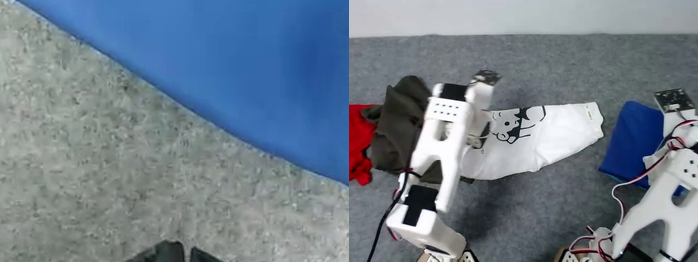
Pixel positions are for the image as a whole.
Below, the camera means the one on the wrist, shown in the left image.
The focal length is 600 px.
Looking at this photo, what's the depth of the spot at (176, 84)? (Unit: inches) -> About 7.6 inches.
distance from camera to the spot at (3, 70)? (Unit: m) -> Roughly 0.233 metres.
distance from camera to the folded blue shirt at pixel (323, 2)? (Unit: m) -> 0.181 metres or so.
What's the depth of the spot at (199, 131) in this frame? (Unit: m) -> It's 0.241 metres away.
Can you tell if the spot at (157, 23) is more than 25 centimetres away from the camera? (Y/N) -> N
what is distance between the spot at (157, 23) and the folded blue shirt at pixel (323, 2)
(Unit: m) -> Somewhere around 0.051 metres.
